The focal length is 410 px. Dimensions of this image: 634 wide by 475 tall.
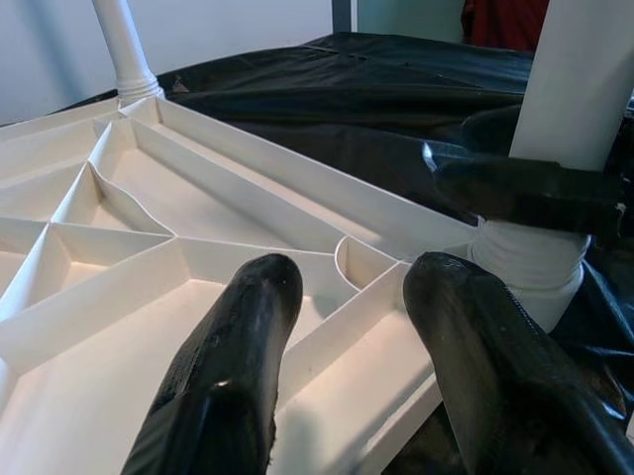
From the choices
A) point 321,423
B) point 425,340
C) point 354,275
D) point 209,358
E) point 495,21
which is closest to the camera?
point 209,358

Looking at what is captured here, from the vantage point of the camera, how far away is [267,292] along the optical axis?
0.267 feet

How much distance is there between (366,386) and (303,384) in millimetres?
26

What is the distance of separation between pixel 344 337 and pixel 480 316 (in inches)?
4.36

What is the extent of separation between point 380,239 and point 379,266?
1.98 inches

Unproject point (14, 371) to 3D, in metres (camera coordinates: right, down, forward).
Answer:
(-0.144, 0.062, 0.186)

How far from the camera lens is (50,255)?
227mm

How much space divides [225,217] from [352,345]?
5.93 inches

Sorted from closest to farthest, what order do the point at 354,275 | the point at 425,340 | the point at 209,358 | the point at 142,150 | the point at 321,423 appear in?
the point at 209,358
the point at 425,340
the point at 321,423
the point at 354,275
the point at 142,150

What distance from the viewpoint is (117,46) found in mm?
424

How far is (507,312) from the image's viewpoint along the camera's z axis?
6.9 cm

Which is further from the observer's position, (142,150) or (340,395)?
(142,150)

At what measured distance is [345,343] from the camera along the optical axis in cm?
17.6

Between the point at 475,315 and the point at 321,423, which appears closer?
the point at 475,315

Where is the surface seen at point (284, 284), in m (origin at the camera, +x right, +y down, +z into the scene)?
(-0.008, 0.010, 0.090)

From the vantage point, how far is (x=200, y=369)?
61 mm

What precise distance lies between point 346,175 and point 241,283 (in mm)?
181

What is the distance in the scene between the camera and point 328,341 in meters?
0.17

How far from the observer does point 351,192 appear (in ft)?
0.84

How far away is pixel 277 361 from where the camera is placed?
0.08 meters

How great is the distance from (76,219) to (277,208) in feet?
0.44

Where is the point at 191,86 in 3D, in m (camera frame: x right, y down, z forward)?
(-0.204, -0.240, 0.624)

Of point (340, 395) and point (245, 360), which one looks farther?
point (340, 395)
